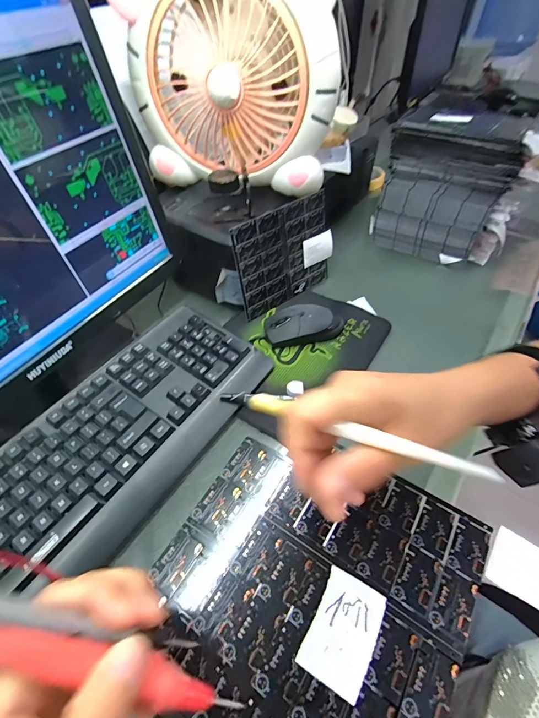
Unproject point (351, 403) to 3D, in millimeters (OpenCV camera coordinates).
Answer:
(45, 24, 189)

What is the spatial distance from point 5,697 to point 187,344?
34.1cm

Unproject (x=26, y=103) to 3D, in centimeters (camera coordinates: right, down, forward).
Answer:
(-21.0, -22.1, 30.2)

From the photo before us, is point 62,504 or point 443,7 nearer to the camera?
point 62,504

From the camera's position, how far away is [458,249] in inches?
23.20

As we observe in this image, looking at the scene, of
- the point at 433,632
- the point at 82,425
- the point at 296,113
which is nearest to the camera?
the point at 433,632

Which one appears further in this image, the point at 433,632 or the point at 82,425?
the point at 82,425

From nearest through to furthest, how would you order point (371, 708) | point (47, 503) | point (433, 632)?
1. point (371, 708)
2. point (433, 632)
3. point (47, 503)

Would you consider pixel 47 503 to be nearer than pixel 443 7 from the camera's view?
Yes

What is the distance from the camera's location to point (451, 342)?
70.4 cm

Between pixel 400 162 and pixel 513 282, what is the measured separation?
10.47 inches

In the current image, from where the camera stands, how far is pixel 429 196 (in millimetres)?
561

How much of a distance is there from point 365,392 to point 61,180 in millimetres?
358

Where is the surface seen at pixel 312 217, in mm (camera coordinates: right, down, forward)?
(61, -203, 502)

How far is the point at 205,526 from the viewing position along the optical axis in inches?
10.22

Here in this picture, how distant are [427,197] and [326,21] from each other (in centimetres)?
28.9

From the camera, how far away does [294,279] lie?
54.0 cm

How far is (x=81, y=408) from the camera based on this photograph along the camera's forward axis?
1.269 ft

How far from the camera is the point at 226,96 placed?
1.335ft

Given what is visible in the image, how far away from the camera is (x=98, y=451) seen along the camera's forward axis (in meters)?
0.356

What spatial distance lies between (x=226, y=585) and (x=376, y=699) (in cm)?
10.3

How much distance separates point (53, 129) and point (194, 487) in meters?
0.369

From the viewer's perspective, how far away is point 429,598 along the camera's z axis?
0.732ft
